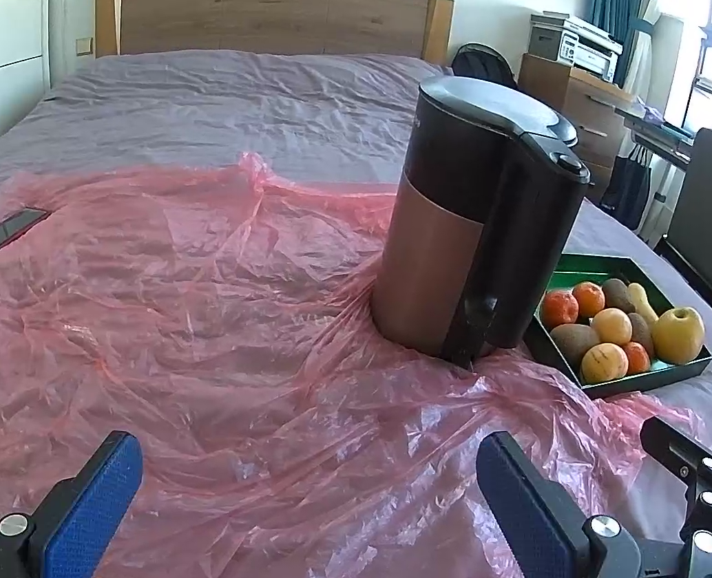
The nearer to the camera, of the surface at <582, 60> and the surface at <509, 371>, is the surface at <509, 371>.
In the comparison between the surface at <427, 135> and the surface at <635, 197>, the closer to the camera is the surface at <427, 135>.
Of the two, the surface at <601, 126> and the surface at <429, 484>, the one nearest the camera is the surface at <429, 484>.
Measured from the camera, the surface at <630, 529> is 0.237 m away.
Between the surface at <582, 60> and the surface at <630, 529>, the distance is 2.074 m.
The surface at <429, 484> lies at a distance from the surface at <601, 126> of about 2.057 m.
